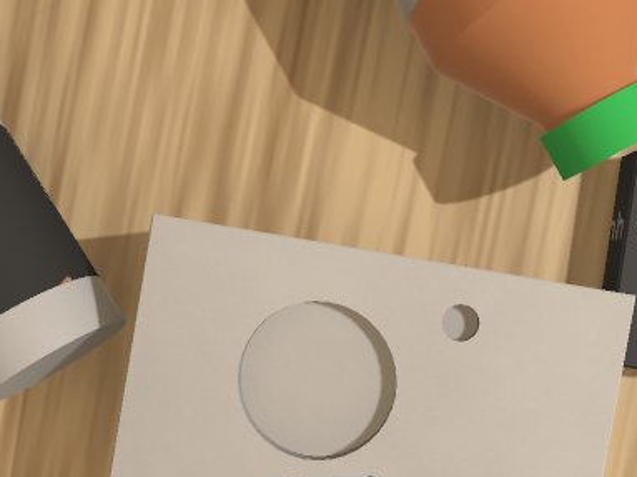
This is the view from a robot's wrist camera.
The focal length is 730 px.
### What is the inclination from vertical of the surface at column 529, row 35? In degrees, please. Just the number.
47

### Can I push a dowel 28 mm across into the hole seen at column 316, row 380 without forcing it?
Yes.

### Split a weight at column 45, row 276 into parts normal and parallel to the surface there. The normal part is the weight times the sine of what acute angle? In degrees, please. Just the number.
42

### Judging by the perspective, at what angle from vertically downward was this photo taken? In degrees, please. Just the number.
6

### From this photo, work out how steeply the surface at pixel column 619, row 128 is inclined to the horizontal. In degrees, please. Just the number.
7

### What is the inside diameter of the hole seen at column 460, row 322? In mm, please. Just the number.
9

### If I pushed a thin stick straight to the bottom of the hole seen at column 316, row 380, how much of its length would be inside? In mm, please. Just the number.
4

